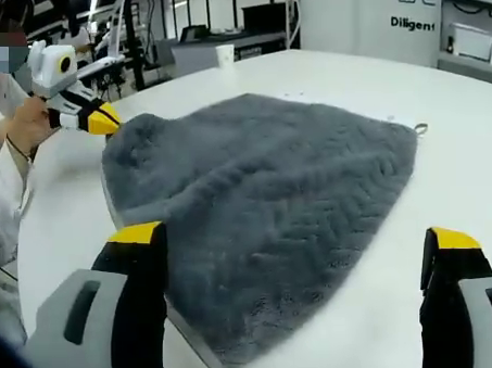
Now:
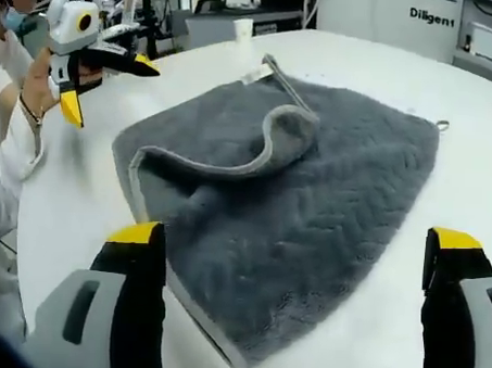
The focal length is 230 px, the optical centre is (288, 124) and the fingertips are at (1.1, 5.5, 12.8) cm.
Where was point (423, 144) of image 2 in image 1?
[400, 149]
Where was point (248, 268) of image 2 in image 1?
[226, 278]
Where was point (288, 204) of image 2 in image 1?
[264, 218]
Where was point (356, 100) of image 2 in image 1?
[332, 114]
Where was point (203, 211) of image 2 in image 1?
[184, 227]
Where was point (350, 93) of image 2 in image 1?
[326, 108]
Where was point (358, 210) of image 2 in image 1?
[333, 218]
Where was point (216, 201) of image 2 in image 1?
[196, 218]
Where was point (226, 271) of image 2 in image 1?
[205, 281]
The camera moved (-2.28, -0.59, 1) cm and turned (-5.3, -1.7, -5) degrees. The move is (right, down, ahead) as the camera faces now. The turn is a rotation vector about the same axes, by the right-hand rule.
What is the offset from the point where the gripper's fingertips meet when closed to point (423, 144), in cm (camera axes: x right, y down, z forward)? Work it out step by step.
Same point in image 1: (400, 149)
Lens distortion: too large to triangulate
Depth by eye ≈ 24.6 cm
Right of the camera ≈ 16.4 cm
Down from the camera ≈ 2.5 cm
Offset = (right, down, depth) − fingertips = (16.4, 2.5, 24.6) − (1.1, 5.5, 12.8) = (15.3, -3.0, 11.8) cm
Is that point where the fingertips would close? no
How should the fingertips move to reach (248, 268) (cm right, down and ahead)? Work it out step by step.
Same point in image 1: (226, 278)
Lens distortion: too large to triangulate
Depth by eye ≈ 13.8 cm
Right of the camera ≈ -2.9 cm
Down from the camera ≈ 10.3 cm
Offset = (right, down, depth) − fingertips = (-2.9, 10.3, 13.8) − (1.1, 5.5, 12.8) = (-4.0, 4.8, 1.0) cm
Is that point where the fingertips would close? no
